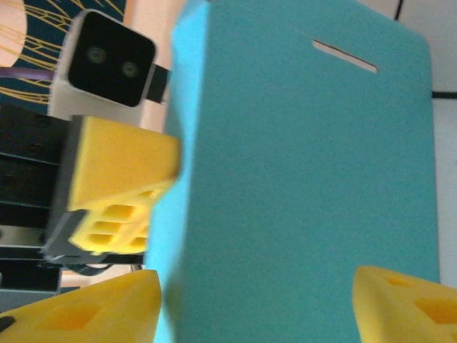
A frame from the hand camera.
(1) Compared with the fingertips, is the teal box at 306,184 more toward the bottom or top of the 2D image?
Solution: top
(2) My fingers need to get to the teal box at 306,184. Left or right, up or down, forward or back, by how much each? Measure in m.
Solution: 0.019 to the right / 0.018 up / 0.030 forward
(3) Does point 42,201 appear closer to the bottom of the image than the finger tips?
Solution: no
